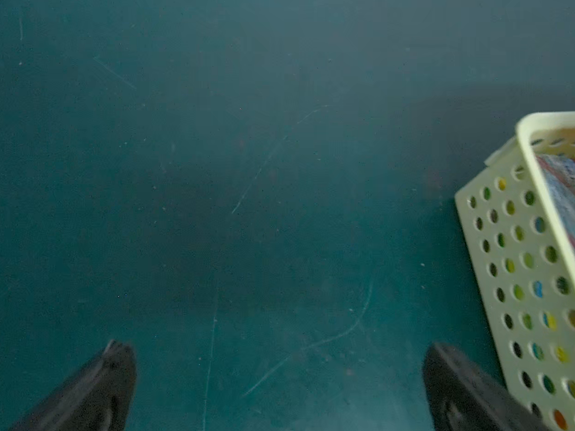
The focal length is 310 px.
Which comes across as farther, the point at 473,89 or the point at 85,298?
the point at 473,89

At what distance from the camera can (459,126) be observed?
0.875 feet

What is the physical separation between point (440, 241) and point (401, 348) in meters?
0.08

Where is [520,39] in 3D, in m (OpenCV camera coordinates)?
(0.236, -0.167, 0.305)

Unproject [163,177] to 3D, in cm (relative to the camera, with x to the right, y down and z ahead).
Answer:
(-9.4, -2.8, 23.2)

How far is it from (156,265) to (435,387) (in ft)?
0.58

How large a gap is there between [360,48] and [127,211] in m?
0.25

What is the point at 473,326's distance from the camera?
218 mm

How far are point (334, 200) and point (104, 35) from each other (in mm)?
247

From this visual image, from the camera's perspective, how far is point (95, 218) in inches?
8.61

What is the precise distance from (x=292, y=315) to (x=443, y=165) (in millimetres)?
165

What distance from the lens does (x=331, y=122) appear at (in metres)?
0.26

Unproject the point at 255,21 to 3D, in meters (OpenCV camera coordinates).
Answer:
(-0.031, -0.178, 0.287)

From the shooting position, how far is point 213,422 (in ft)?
0.62

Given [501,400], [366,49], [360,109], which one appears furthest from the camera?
[366,49]

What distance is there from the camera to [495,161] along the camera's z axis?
194mm

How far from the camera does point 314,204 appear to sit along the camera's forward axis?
235mm

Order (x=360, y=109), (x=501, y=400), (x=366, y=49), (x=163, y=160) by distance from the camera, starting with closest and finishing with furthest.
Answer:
(x=501, y=400)
(x=163, y=160)
(x=360, y=109)
(x=366, y=49)

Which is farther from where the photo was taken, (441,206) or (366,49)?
(366,49)

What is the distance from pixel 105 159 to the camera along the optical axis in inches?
9.12

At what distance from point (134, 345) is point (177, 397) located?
0.04 m

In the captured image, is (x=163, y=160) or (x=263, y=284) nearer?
(x=263, y=284)

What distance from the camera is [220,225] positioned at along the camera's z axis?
0.23m
